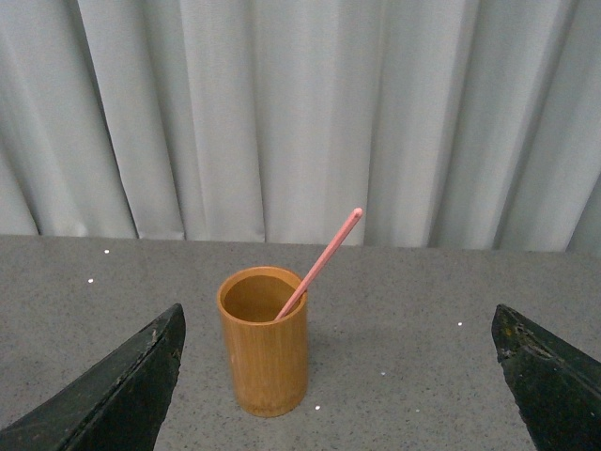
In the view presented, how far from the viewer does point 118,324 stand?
478 millimetres

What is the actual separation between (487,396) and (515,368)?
0.364 metres

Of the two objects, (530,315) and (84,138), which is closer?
(530,315)

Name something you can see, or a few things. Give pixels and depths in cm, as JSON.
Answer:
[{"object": "chopstick", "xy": [321, 261], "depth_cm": 32.0}, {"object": "holder", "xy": [265, 344], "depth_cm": 31.8}]

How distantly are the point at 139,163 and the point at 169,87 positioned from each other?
0.120 metres

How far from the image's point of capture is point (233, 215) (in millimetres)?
614

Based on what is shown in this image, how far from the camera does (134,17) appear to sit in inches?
18.74

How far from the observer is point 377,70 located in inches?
20.34

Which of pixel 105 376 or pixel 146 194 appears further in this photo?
pixel 146 194

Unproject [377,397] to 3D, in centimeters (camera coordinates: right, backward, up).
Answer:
(8.1, -39.0, -17.6)

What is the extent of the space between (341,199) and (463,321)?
0.249 m

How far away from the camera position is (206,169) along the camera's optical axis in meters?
0.566

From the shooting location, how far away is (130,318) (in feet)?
1.601

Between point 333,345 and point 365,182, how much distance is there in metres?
0.263

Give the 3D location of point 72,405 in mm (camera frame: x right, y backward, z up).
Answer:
(-40, -64, -31)

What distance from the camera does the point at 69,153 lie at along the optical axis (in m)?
0.570

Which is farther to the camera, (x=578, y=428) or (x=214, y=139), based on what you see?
(x=214, y=139)

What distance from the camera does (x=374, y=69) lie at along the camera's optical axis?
508mm
